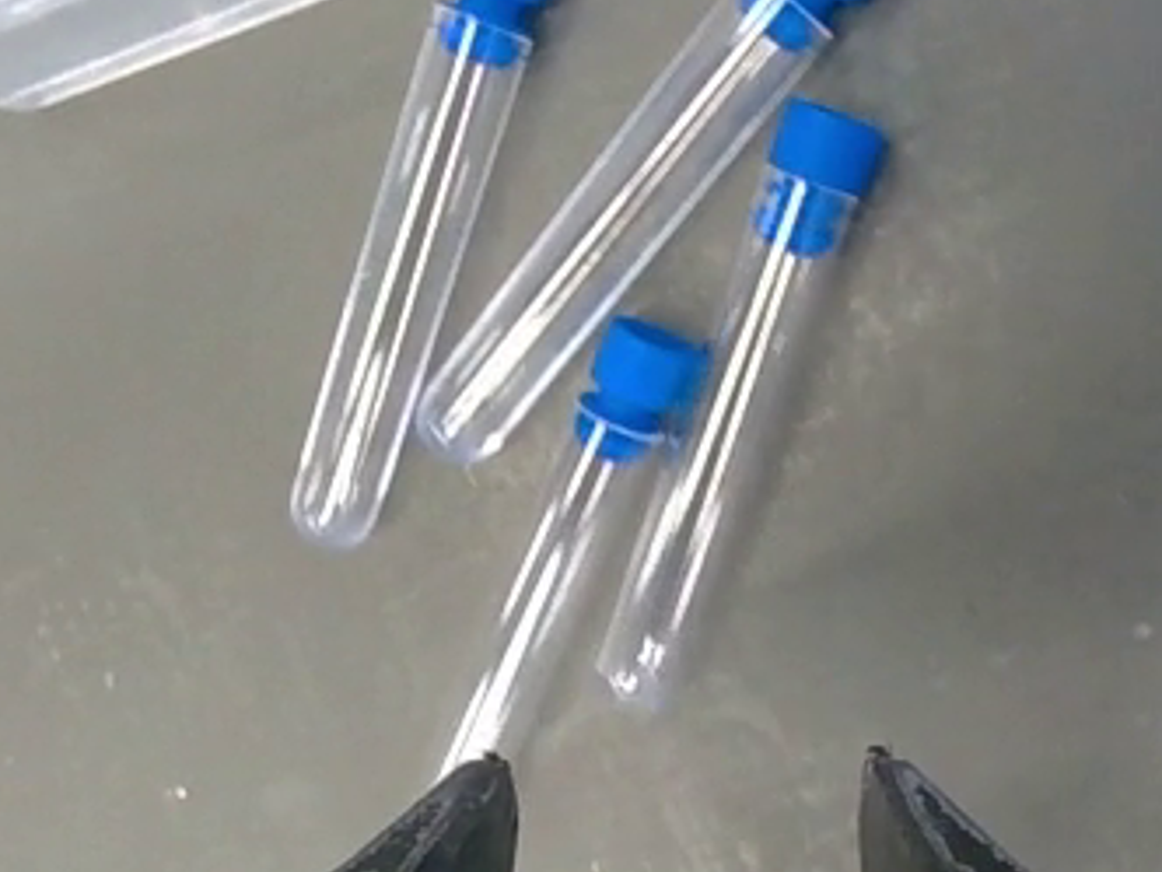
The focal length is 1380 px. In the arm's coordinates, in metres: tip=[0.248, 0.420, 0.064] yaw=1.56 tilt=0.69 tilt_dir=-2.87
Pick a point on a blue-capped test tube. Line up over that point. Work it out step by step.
Blue-capped test tube: pixel (460, 99)
Spot straight below the gripper: (765, 672)
Error right in the image ~ -0.042 m
Error up in the image ~ 0.078 m
Image right, in the arm's axes = (cos(yaw), sin(yaw)) = (cos(1.56), sin(1.56)) = (0.011, 1.000)
Image up, in the arm's axes = (-sin(yaw), cos(yaw)) = (-1.000, 0.011)
Move = error right * image right + error up * image up = -0.042 * (0.011, 1.000) + 0.078 * (-1.000, 0.011) = (-0.078, -0.041) m
New position = tip + move = (0.248, 0.420) + (-0.078, -0.041) = (0.170, 0.379) m
Distance to move = sqrt((-0.078)**2 + (-0.041)**2) = 0.088 m
Lined up already (within 0.02 m)? 0.088 >= 0.02, so no
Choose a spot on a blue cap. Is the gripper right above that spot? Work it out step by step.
Blue cap: pixel (645, 376)
Spot straight below the gripper: (765, 672)
Error right in the image ~ -0.015 m
Error up in the image ~ 0.042 m
Image right, in the arm's axes = (cos(yaw), sin(yaw)) = (cos(1.56), sin(1.56)) = (0.011, 1.000)
Image up, in the arm's axes = (-sin(yaw), cos(yaw)) = (-1.000, 0.011)
Move = error right * image right + error up * image up = -0.015 * (0.011, 1.000) + 0.042 * (-1.000, 0.011) = (-0.042, -0.015) m
New position = tip + move = (0.248, 0.420) + (-0.042, -0.015) = (0.206, 0.405) m
Distance to move = sqrt((-0.042)**2 + (-0.015)**2) = 0.045 m
Lined up (within 0.02 m)? 0.045 >= 0.02, so no
